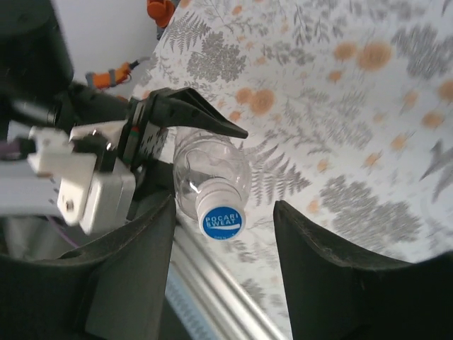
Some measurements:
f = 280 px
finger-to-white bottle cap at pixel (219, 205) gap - 2.0 cm
